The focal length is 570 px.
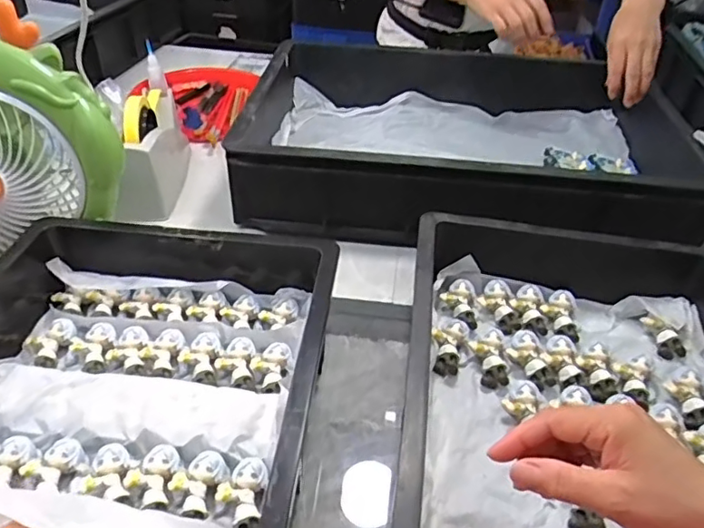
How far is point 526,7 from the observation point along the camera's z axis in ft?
2.537

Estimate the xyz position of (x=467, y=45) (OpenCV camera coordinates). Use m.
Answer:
(0.213, -0.401, 1.068)

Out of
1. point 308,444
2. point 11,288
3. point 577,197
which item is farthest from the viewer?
point 577,197

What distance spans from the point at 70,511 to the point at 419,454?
0.223 metres

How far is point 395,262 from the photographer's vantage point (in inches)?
27.77

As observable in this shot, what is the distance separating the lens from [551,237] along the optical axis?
59.3 cm

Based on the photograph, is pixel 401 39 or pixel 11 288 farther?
pixel 401 39

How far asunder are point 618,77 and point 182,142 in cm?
61.3

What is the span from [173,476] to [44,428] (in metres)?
0.116

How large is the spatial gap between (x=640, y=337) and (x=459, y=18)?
0.515 meters

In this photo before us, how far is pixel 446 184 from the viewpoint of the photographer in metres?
0.685

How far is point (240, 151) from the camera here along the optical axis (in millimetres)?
670

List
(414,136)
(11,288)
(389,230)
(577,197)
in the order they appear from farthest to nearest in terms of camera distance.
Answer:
(414,136)
(389,230)
(577,197)
(11,288)

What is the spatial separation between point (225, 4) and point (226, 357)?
1.863 meters

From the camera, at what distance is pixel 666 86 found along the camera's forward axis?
915mm

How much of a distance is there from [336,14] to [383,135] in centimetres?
121.7

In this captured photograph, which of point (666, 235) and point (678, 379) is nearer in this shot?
point (678, 379)

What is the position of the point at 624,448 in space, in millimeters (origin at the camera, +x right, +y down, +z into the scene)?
(153, 104, 319)

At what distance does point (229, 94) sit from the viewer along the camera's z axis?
3.331ft

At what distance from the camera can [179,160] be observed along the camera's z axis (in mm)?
822

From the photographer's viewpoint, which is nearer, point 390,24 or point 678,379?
point 678,379

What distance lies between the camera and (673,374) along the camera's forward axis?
53.5 centimetres

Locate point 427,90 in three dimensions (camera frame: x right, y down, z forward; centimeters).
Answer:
(12.2, -28.0, 93.2)
